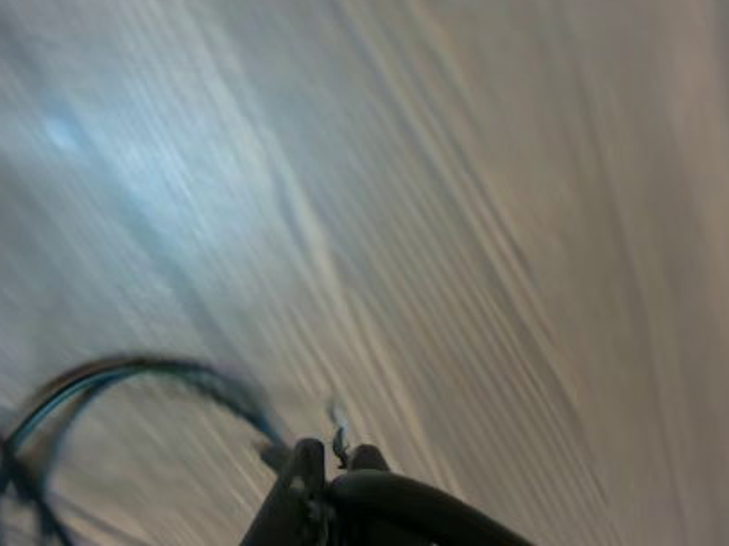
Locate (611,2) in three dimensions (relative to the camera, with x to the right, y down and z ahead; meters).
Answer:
(0.164, -0.180, 0.386)

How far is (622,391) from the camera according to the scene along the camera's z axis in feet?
1.631

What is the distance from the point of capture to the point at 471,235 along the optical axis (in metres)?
0.366

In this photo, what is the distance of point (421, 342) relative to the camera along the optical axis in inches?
14.34

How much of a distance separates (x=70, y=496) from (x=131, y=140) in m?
0.168

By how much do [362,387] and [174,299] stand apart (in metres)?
0.128

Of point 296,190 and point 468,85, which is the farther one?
point 468,85

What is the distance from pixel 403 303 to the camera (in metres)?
0.350

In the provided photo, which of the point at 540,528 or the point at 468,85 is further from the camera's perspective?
the point at 540,528

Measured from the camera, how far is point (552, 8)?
0.360 meters

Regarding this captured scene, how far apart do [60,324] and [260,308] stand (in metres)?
0.094

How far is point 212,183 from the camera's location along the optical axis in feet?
0.892

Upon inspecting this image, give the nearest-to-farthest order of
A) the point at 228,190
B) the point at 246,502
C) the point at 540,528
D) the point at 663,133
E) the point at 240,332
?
the point at 228,190
the point at 240,332
the point at 246,502
the point at 663,133
the point at 540,528

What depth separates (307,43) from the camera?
0.281 meters

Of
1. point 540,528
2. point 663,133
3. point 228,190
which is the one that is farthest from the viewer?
point 540,528

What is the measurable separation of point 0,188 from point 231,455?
0.567ft

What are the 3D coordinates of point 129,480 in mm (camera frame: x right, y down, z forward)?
(-116, 102, 283)

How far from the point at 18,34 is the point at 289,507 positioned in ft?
0.746

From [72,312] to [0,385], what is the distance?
0.042m

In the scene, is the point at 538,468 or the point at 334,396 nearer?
the point at 334,396

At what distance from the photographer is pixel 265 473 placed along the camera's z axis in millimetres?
325

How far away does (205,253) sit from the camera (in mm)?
278

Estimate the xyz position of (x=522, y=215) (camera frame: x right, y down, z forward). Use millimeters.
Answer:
(104, -38, 386)
